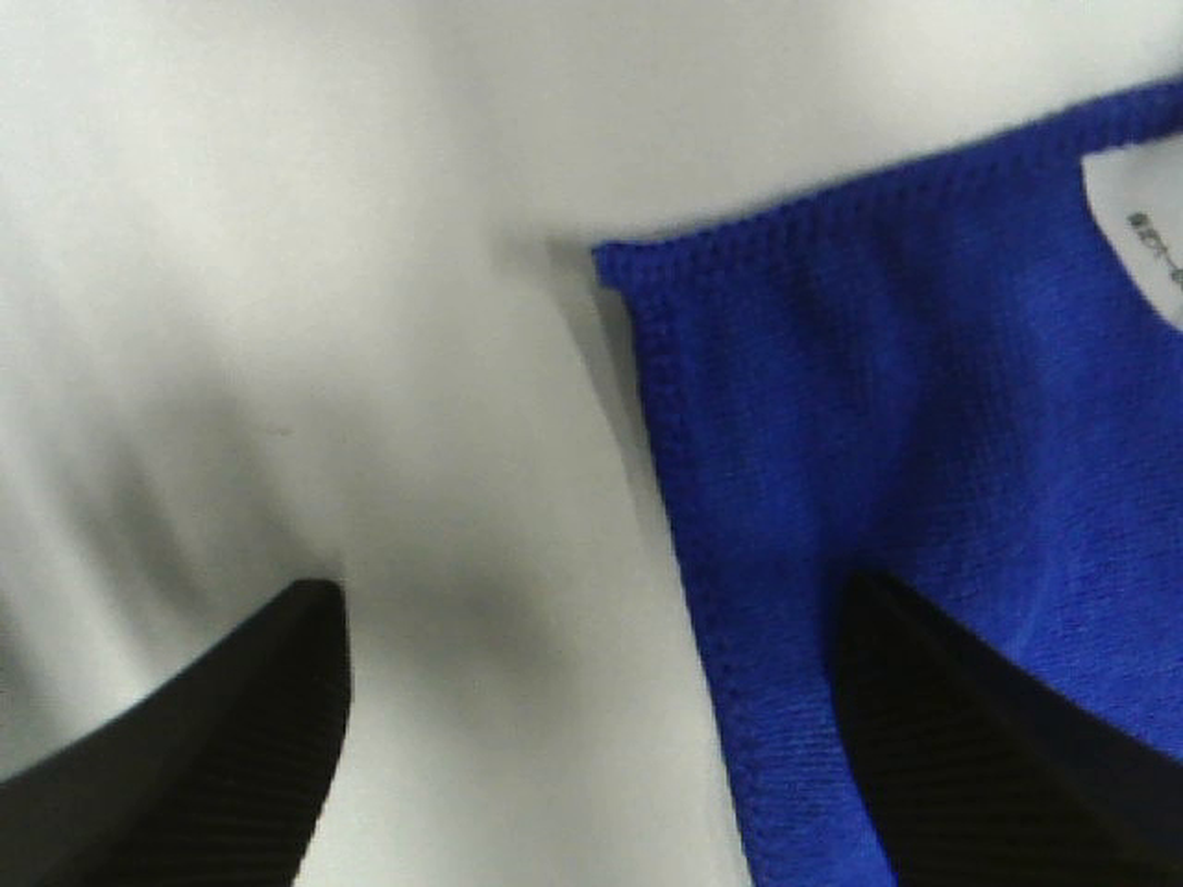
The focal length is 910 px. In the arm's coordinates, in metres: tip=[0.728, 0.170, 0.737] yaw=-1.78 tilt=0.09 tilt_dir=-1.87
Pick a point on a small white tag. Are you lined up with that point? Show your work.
Small white tag: pixel (1132, 183)
Going straight down, the gripper lands at: (583, 621)
Error right in the picture: about 0.065 m
Error up in the picture: about 0.060 m
Picture right, in the arm's axes = (cos(yaw), sin(yaw)) = (cos(-1.78), sin(-1.78)) = (-0.208, -0.978)
Picture up, in the arm's axes = (-sin(yaw), cos(yaw)) = (0.978, -0.208)
Move = error right * picture right + error up * picture up = 0.065 * (-0.208, -0.978) + 0.060 * (0.978, -0.208) = (0.045, -0.076) m
Goal = tip + move = (0.728, 0.170) + (0.045, -0.076) = (0.773, 0.094) m
Distance to move = sqrt(0.045^2 + (-0.076)^2) = 0.088 m
Lined up (within 0.02 m)? 0.088 >= 0.02, so no
